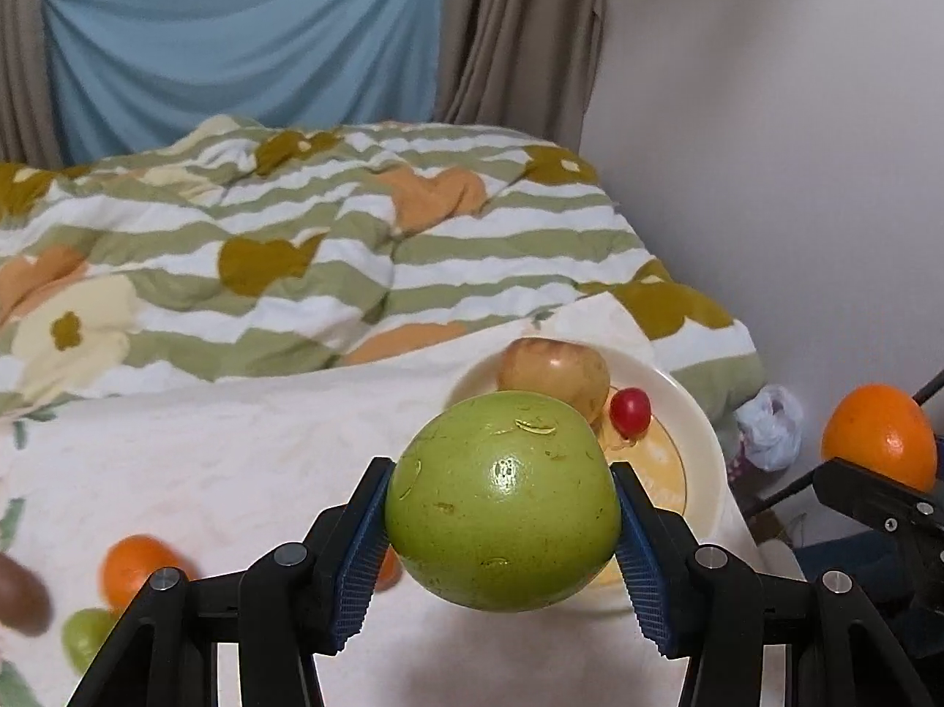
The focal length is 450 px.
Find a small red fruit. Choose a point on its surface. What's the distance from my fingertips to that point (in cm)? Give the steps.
Where the fingertips would meet: pixel (503, 472), depth ≈ 13.1 cm
Small red fruit: pixel (631, 409), depth ≈ 30.6 cm
Ahead = object depth - fingertip depth = 30.6 - 13.1 = 17.5 cm
Right of the fingertips ≈ 8.9 cm
Down from the fingertips ≈ 0.4 cm
Total distance = sqrt(ahead^2 + right^2 + down^2) = sqrt(17.5^2 + 8.9^2 + 0.4^2) = 19.6 cm
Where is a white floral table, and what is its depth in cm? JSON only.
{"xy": [228, 448], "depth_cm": 26.3}
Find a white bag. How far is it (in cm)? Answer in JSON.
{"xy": [770, 426], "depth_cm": 69.3}
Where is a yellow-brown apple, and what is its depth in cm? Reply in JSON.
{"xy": [557, 371], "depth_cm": 26.3}
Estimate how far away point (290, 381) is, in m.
0.317
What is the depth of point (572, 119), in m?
1.224
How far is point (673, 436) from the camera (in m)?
0.315
